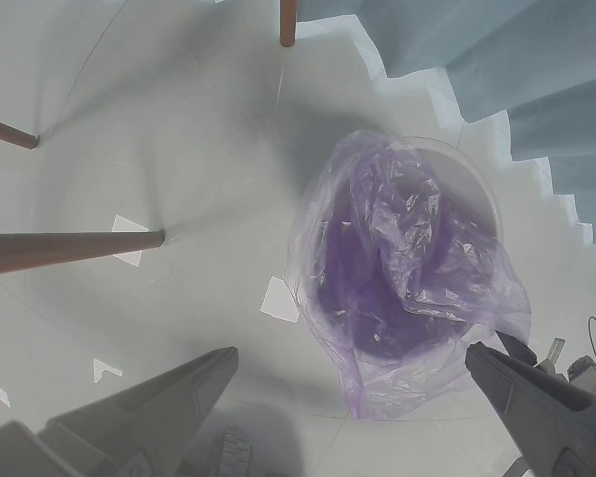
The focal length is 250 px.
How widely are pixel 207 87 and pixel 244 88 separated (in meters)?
0.07

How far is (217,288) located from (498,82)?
1.966 feet

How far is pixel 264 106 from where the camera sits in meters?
0.40

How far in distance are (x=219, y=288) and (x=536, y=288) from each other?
82.1 centimetres

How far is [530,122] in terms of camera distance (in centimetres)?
33.0

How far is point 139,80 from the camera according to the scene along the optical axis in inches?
14.73

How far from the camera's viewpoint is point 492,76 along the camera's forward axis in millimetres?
274

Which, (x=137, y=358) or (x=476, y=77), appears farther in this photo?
(x=137, y=358)

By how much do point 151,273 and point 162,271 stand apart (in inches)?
0.88

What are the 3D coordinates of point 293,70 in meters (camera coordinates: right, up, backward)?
(-0.019, 0.300, -0.392)

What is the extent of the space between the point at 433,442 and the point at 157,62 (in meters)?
1.17

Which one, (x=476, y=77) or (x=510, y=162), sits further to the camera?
(x=510, y=162)

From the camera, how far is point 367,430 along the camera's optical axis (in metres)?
0.51

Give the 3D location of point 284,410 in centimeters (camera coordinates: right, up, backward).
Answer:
(-4.3, -36.9, -47.3)

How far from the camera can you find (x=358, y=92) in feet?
1.32

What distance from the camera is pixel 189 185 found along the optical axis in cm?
41.0

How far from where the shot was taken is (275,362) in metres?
0.46

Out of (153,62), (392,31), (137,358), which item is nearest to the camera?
(392,31)

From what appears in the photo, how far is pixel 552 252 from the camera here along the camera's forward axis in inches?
19.08

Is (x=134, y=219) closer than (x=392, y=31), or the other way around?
(x=392, y=31)

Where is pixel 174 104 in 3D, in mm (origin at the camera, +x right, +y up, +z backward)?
(-225, 231, -388)

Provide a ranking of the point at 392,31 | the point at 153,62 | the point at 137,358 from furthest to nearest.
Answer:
the point at 137,358 > the point at 153,62 > the point at 392,31

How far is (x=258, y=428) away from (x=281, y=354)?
20.6 cm
